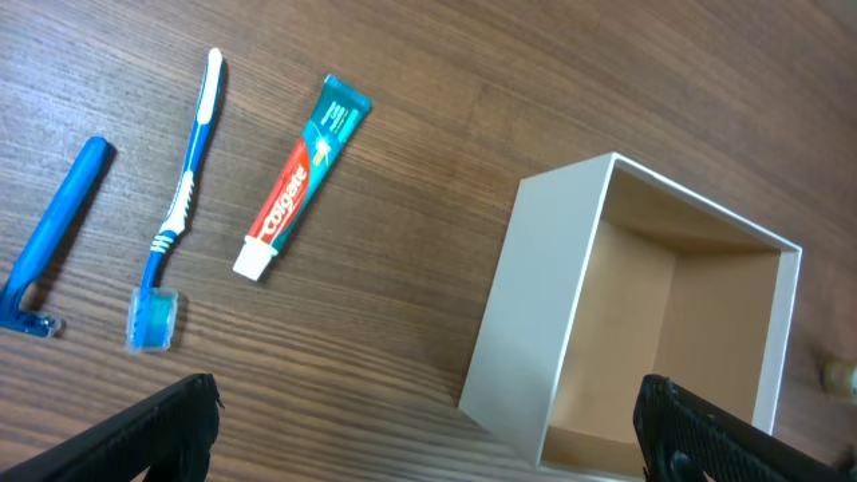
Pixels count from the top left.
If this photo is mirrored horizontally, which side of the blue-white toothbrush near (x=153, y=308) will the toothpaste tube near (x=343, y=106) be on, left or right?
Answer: left
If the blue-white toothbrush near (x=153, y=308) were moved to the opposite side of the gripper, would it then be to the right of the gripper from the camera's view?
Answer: yes
